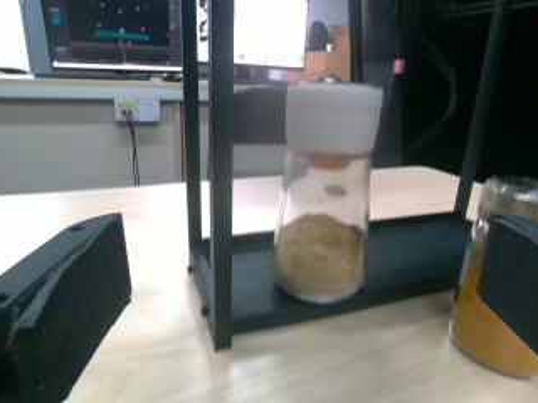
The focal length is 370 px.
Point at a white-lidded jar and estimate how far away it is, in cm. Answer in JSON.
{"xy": [333, 113], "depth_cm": 22.7}
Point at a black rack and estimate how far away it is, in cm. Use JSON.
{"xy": [417, 244], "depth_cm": 36.9}
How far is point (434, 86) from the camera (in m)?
1.554
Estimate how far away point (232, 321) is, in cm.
24.5
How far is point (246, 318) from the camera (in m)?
0.248
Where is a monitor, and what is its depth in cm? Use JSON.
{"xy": [93, 37], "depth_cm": 165.7}
